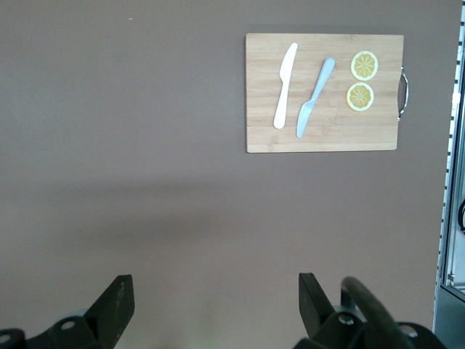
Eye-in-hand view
Measured across, the wooden cutting board comes to 0.321 m.
The distance from the camera to the white knife at <288, 62> is 0.565 m.
